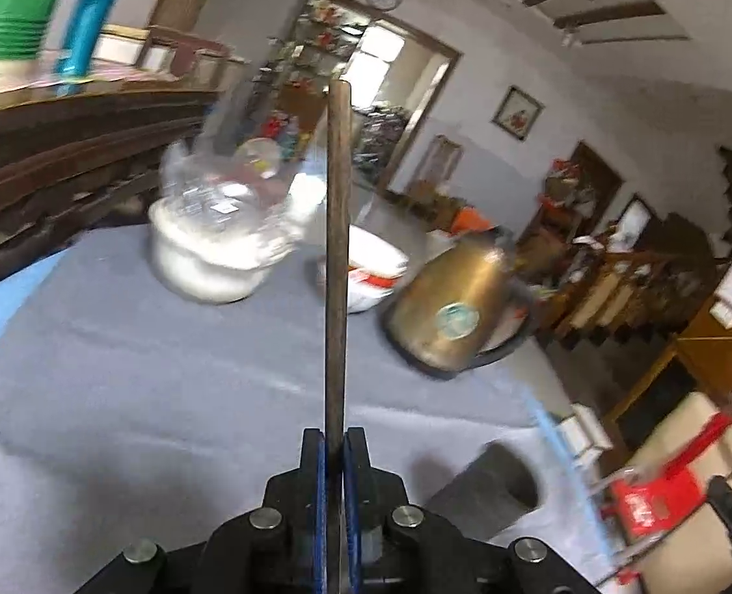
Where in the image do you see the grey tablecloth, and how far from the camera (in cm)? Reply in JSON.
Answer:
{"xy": [133, 398], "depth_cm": 29.9}

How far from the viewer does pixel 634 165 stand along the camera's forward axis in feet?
14.534

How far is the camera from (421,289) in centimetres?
57.1

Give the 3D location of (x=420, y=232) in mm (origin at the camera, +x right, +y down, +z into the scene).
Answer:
(569, -664, 4082)

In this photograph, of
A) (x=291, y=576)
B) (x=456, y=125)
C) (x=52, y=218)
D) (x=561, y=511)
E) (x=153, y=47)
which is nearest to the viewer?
(x=291, y=576)

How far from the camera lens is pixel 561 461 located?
545 mm

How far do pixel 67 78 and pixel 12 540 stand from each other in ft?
1.791

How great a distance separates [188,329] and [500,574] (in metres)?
0.418

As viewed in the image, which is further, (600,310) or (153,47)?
(600,310)

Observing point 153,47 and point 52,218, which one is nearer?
point 52,218

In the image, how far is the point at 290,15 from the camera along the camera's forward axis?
2.244 meters

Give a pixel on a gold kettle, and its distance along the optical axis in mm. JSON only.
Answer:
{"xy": [451, 307], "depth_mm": 544}

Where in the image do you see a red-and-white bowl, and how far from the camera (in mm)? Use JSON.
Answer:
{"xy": [373, 275], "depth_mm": 560}

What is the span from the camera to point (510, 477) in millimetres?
346

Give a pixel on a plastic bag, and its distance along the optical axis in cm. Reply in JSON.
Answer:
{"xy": [224, 203], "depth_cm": 40.3}

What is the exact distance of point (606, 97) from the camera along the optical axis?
13.111 ft

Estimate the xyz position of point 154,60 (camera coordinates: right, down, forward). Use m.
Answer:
(-0.779, -0.952, 1.194)

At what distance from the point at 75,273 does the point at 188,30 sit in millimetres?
2655

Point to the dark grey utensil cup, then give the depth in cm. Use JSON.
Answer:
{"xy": [490, 489], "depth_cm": 29.7}

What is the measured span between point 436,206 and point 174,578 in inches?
183.34

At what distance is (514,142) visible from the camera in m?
4.390

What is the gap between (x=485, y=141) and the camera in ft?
14.384

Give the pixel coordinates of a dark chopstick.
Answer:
(338, 255)
